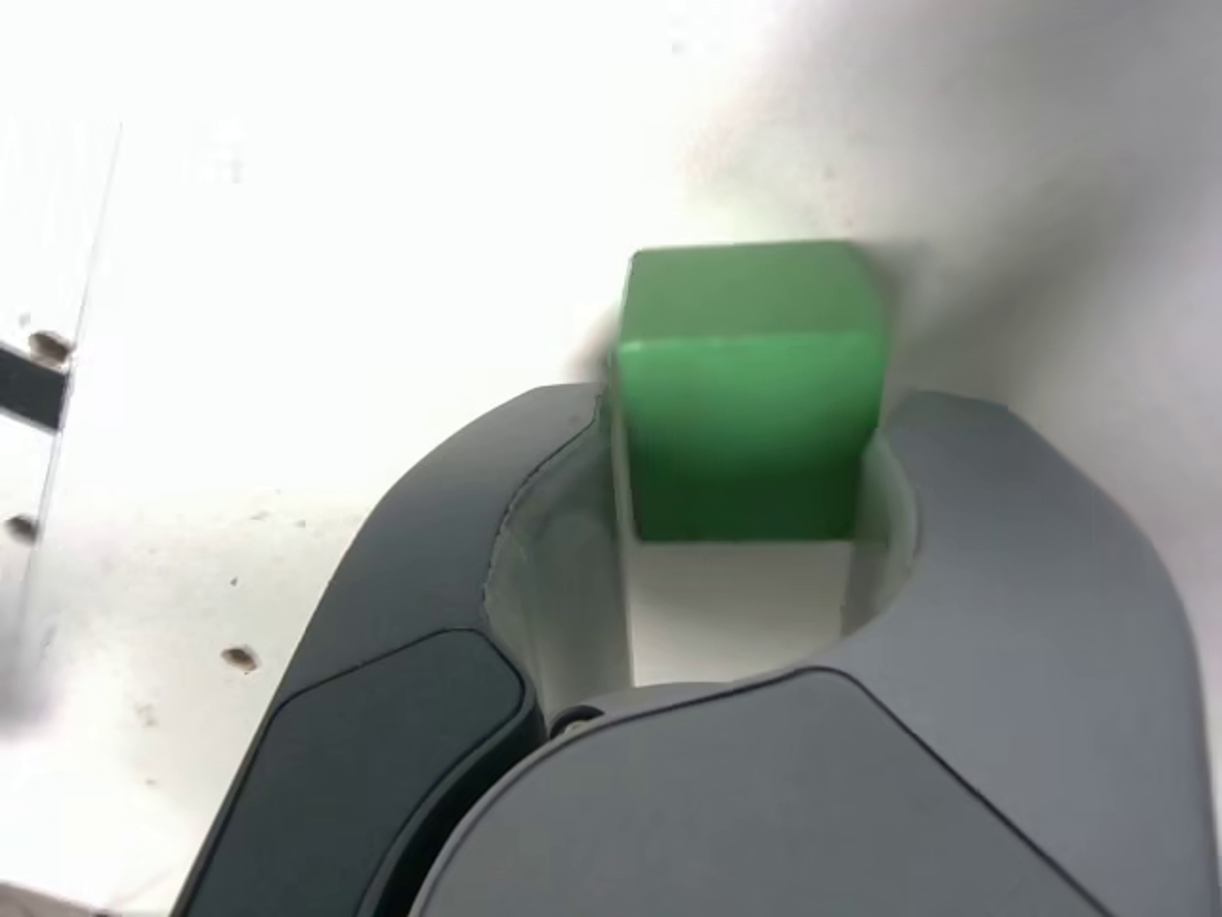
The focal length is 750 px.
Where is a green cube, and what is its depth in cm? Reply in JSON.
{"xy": [753, 344], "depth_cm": 10.2}
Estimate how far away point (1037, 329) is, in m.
0.145
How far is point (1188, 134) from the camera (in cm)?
12.3
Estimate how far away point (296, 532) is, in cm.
19.2
